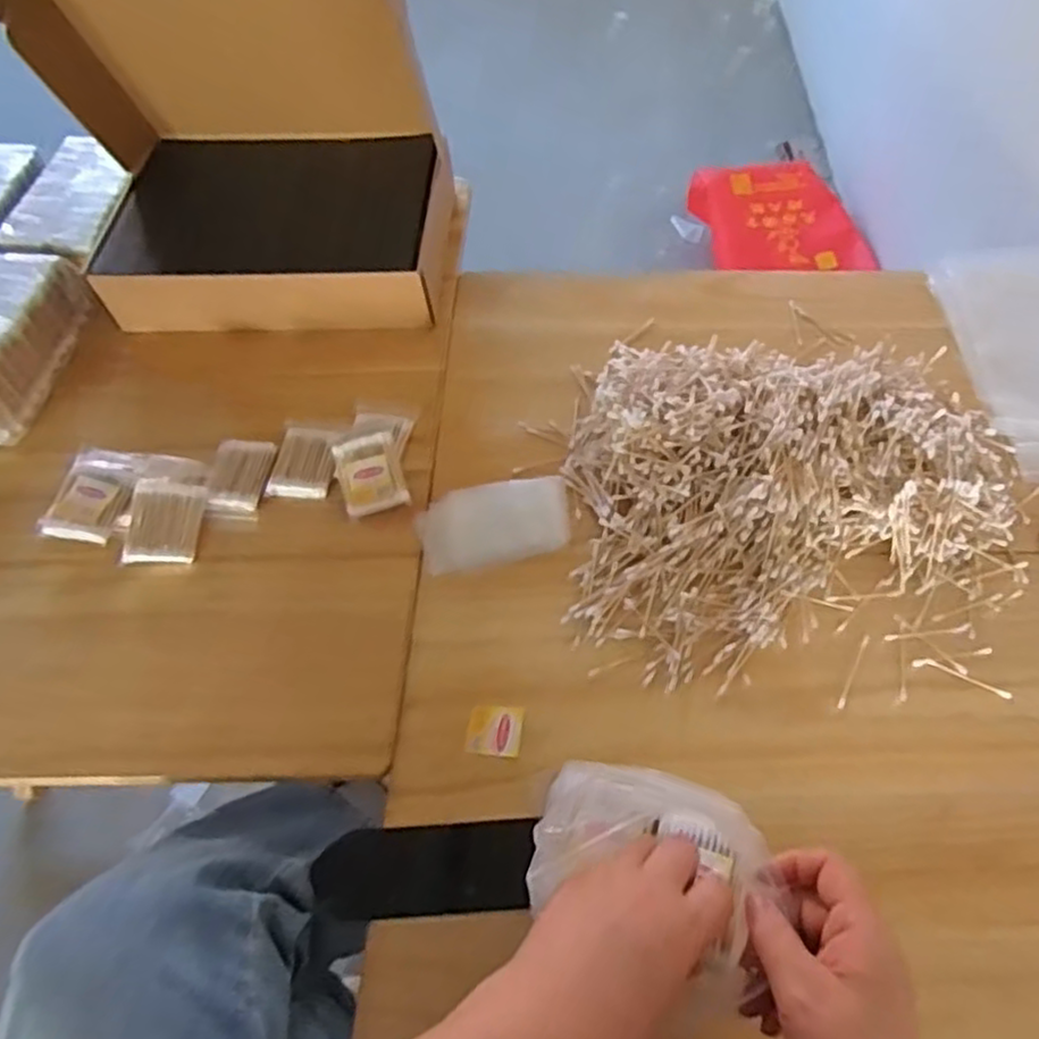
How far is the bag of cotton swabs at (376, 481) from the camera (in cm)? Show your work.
Endpoints: (359, 434), (378, 514)
Actual size: about 7.8 cm
Size in pixels = sqrt((378 - 359)^2 + (514 - 434)^2) = 82 px
Focal length: about 760 px
Distance from the camera = focal length * actual size / size in pixels = 760 * 7.8 / 82 = 72.3 cm
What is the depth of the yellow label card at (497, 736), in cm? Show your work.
Endpoints: (466, 732), (522, 732)
Actual size: about 4.6 cm
Size in pixels = 522 - 466 = 56 px
Distance from the camera = focal length * actual size / size in pixels = 760 * 4.6 / 56 = 62.4 cm
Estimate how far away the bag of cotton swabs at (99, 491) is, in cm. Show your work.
Endpoints: (107, 450), (72, 541)
Actual size: about 9.1 cm
Size in pixels = sqrt((107 - 72)^2 + (541 - 450)^2) = 97 px
Distance from the camera = focal length * actual size / size in pixels = 760 * 9.1 / 97 = 71.3 cm
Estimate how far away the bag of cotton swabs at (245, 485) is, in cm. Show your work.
Endpoints: (241, 439), (241, 520)
Actual size: about 7.8 cm
Size in pixels = 520 - 439 = 81 px
Distance from the camera = focal length * actual size / size in pixels = 760 * 7.8 / 81 = 73.2 cm
